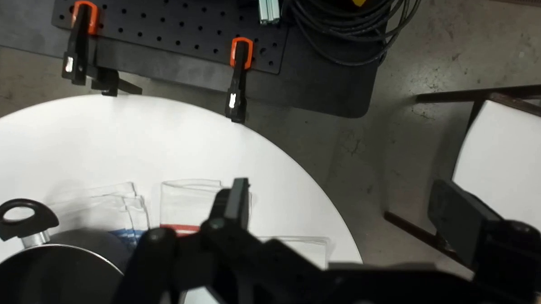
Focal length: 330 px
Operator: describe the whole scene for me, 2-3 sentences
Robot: The camera looks down on a round white table holding a dark pan and some clear plastic bags, with black gripper parts across the bottom of the frame. Behind it is a dark surface with a perforated black plate, two black and orange clamps and a coil of black cable. The floor is grey concrete, and a piece of furniture with a white surface and dark legs is at the right.
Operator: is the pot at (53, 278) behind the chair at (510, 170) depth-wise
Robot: No
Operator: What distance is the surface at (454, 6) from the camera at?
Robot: 1.44 m
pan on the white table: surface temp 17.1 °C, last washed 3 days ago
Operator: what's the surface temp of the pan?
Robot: The pan's surface temp is 17.1 °C.
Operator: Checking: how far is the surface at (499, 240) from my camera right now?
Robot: 0.10 m
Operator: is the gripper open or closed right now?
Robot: Looks open
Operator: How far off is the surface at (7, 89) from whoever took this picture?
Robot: 1.39 m
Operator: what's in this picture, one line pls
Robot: A wrist-camera view looking down at a round white table with a dark pan and clear plastic bags on it, next to a black perforated board with clamps.
